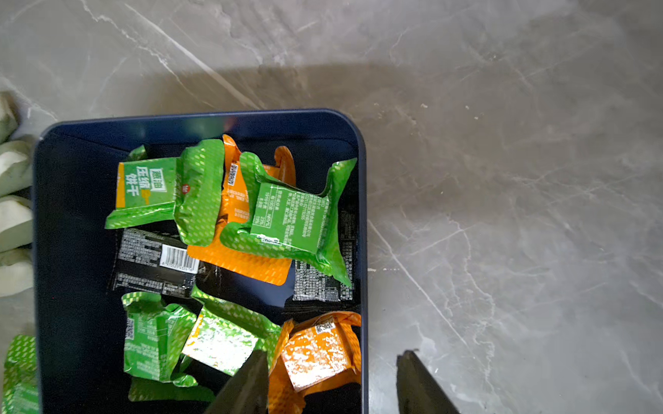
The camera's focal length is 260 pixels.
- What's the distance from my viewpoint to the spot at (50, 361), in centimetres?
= 14.7
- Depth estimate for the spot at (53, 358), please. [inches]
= 5.8
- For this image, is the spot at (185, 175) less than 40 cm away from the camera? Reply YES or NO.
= YES.
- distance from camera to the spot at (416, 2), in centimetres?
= 19.0
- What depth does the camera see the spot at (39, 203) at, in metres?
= 0.144
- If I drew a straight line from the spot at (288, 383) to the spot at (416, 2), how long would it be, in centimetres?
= 26.1
